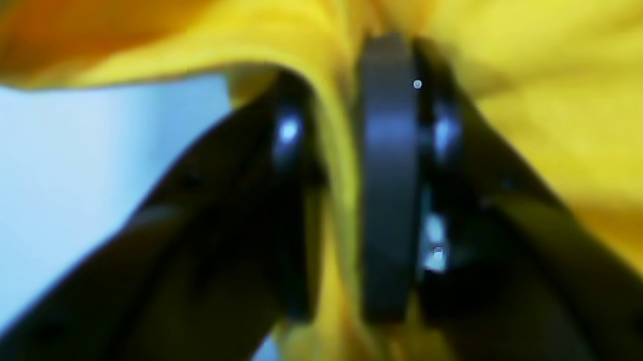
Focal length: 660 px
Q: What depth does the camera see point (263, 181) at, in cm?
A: 8.7
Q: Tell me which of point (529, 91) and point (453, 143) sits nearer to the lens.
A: point (453, 143)
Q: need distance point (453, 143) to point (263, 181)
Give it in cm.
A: 2.6
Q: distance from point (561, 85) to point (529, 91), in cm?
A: 0.6
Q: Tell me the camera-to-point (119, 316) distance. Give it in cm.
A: 6.5
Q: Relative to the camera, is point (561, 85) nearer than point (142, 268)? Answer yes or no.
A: No.
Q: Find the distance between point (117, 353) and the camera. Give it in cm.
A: 6.1
